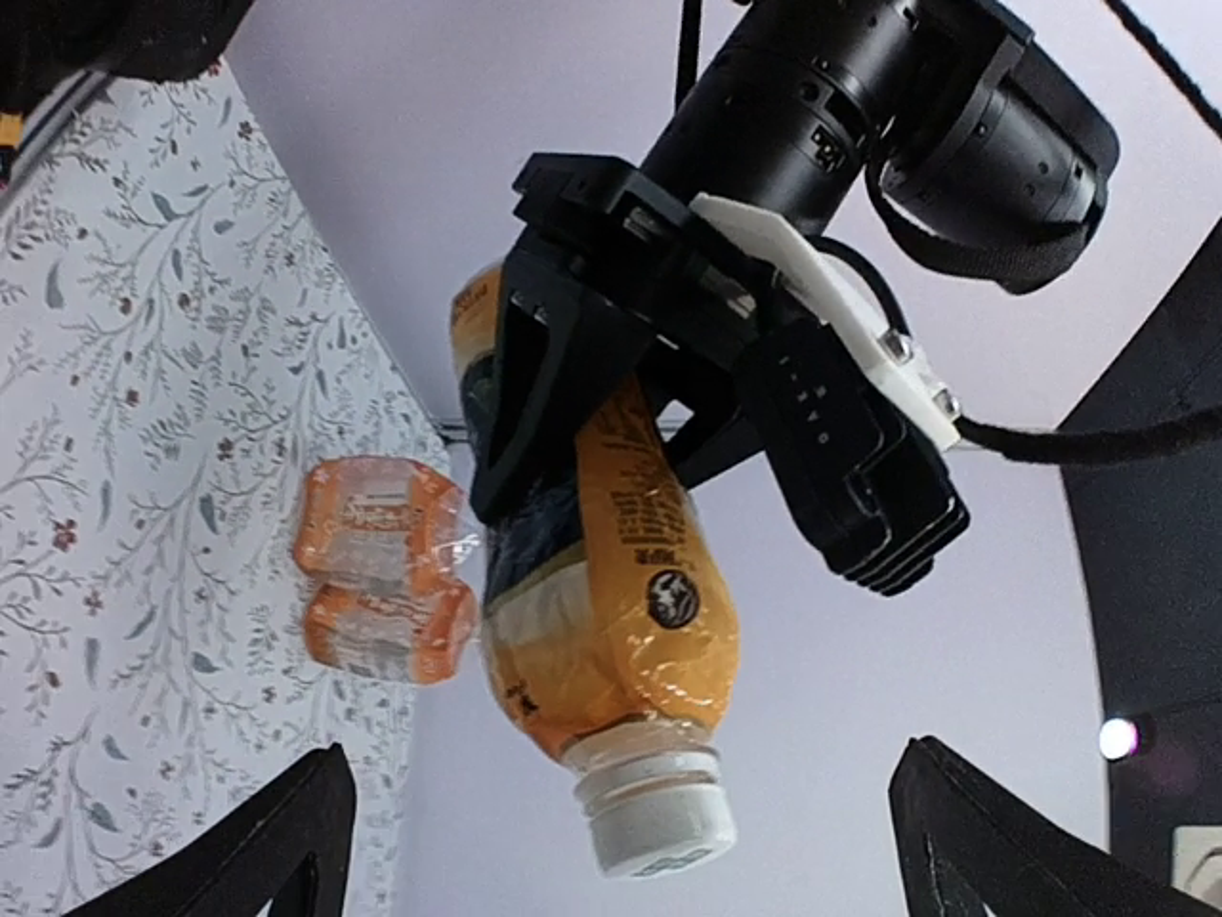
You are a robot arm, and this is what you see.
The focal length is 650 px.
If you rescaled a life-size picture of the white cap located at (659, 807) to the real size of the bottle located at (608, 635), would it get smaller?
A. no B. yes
A
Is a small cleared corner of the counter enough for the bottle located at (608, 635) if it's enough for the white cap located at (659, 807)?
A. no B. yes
A
